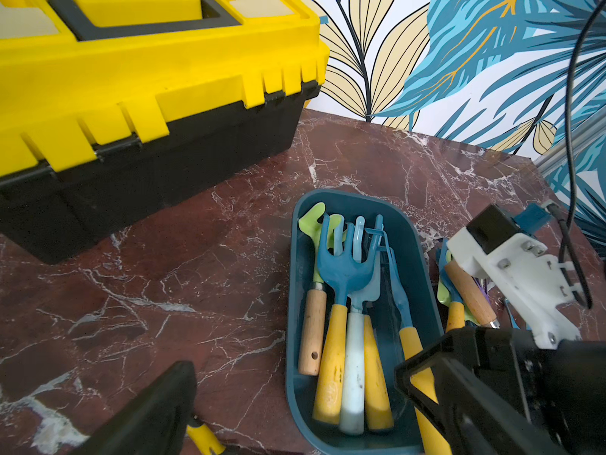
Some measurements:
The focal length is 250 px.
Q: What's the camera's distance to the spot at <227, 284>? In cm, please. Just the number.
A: 29.5
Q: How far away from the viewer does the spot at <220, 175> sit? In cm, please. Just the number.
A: 34.4
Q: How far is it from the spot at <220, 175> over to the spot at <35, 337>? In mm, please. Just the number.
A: 226
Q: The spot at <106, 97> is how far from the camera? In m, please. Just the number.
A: 0.179
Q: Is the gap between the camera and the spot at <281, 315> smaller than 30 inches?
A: Yes
